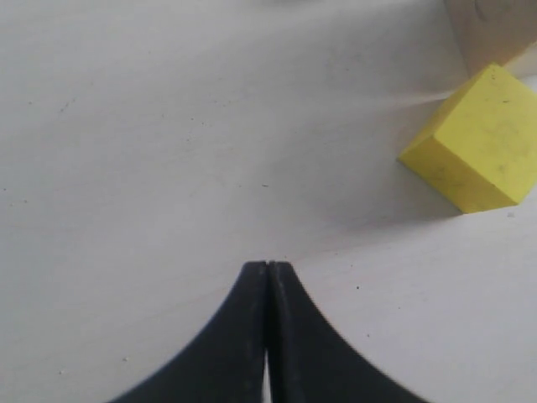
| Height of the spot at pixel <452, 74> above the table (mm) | 0 |
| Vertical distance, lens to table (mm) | 285 |
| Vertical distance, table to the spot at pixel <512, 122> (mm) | 62 |
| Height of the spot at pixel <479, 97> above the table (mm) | 62 |
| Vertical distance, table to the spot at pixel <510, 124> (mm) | 62 |
